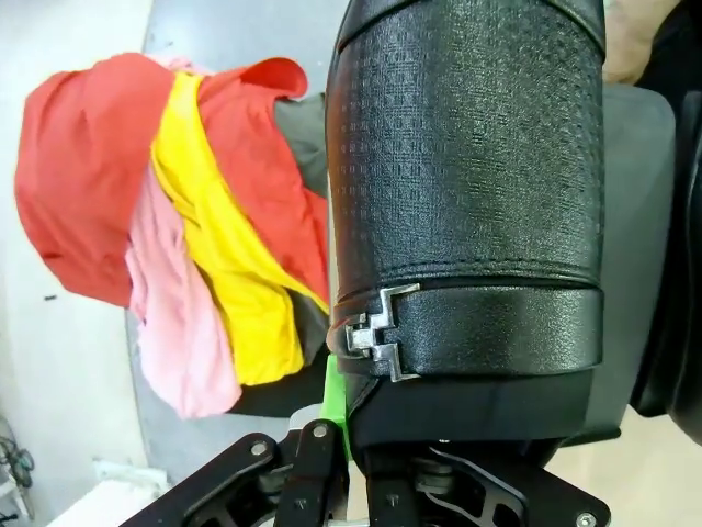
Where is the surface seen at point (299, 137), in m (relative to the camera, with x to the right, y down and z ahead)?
(-0.062, -0.154, 0.444)

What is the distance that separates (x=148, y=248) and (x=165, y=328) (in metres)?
0.23

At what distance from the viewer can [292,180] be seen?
0.46m

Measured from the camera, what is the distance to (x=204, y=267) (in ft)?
2.20

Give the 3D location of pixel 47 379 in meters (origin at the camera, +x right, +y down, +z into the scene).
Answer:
(-1.374, 0.489, 1.365)

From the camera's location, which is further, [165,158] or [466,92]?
[165,158]

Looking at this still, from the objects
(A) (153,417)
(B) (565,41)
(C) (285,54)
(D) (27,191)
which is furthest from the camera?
(A) (153,417)

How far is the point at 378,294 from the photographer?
90mm

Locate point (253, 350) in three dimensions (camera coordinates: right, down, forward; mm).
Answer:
(-199, 161, 770)

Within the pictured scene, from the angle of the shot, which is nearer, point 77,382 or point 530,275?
point 530,275

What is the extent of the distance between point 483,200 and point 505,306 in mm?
23

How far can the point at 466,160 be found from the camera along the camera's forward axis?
0.265 feet

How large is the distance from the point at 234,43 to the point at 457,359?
149.9 centimetres

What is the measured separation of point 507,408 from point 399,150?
63 millimetres

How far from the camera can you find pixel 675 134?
183 millimetres

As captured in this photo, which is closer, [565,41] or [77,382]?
[565,41]

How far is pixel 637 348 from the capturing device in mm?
227

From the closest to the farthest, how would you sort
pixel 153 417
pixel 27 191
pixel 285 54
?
pixel 27 191, pixel 285 54, pixel 153 417

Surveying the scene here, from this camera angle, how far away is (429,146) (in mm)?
82

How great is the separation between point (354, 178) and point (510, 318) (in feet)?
0.16

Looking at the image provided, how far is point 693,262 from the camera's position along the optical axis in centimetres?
19.2

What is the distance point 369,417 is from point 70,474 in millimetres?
2093

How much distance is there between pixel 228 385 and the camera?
78.0cm
